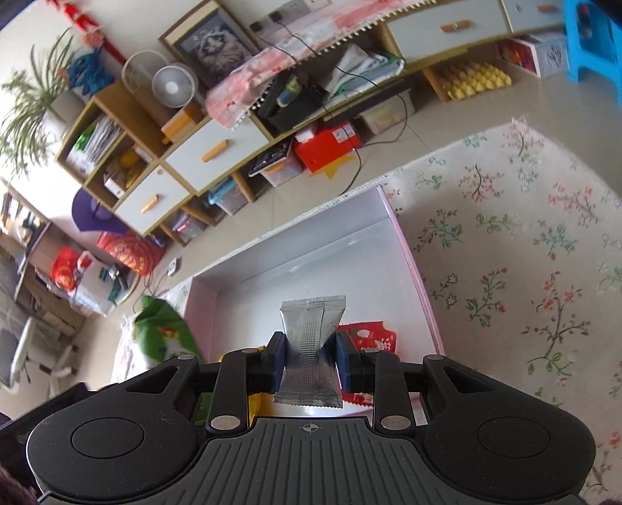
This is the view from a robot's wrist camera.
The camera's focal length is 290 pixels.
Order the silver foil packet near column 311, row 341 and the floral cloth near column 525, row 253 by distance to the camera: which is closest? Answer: The silver foil packet
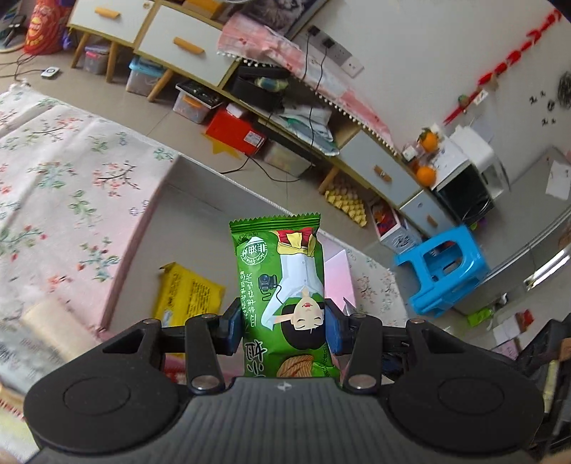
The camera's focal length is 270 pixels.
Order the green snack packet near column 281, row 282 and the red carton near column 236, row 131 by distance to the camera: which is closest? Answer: The green snack packet
